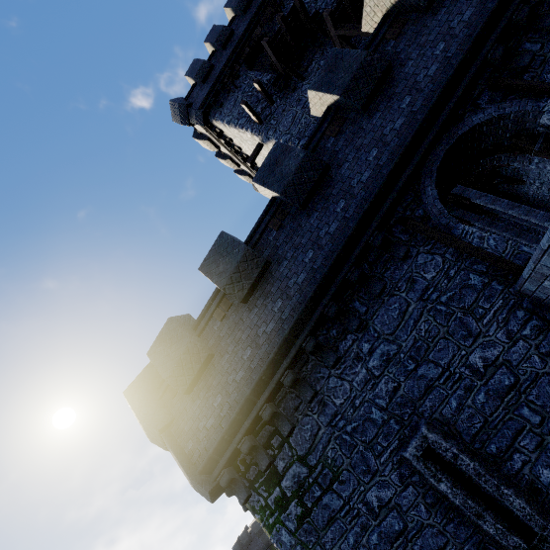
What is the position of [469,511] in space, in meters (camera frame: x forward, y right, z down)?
(5.53, 3.37, 4.11)

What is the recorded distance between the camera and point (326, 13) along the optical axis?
1375cm

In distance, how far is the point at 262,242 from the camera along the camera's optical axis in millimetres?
8968

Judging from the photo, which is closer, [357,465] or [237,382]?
[357,465]

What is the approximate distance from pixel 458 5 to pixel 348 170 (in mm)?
4777

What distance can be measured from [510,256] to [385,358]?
3.21 m

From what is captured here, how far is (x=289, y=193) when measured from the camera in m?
8.37

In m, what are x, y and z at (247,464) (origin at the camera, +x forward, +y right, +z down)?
(8.07, -0.69, 4.79)

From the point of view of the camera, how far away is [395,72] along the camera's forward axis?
8.15m

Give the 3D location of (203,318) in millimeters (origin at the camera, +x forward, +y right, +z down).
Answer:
(9498, -2148, 1287)

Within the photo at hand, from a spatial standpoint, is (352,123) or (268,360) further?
(352,123)

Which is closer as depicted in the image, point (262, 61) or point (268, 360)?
point (268, 360)

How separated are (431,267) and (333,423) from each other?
4162mm

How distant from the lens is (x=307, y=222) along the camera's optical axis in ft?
27.5

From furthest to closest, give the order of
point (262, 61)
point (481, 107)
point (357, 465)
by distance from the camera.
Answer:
1. point (262, 61)
2. point (481, 107)
3. point (357, 465)

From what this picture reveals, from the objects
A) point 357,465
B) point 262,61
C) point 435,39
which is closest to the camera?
point 357,465

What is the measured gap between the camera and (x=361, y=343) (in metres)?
7.38

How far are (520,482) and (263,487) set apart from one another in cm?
528

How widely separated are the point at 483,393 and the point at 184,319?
7.88 meters

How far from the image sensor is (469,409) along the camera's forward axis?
6.07m

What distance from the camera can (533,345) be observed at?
19.1 feet

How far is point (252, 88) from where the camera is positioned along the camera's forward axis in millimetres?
18637

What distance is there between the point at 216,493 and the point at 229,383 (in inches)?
109
